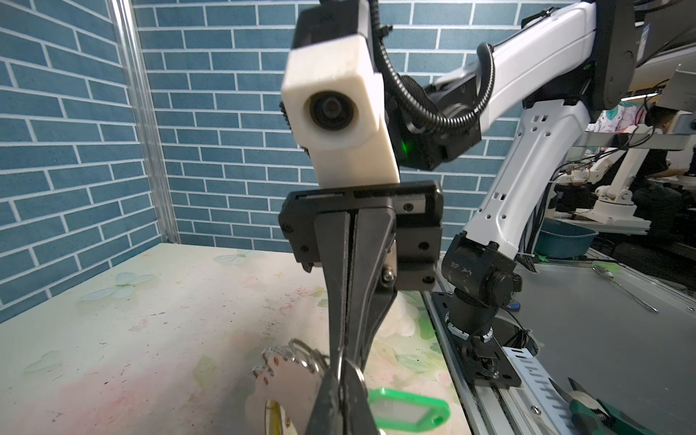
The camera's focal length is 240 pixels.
Need to know if the spot at pixel <560, 386> is further from the camera than the spot at pixel <50, 29>. Write 1 for yes and 0 for no. -> 0
Which is further into the scene, the spot at pixel <539, 245> or the spot at pixel <65, 188>? -> The spot at pixel <539, 245>.
How far off is the spot at pixel <383, 376> from whoever took this picture? -> 33.6 cm.
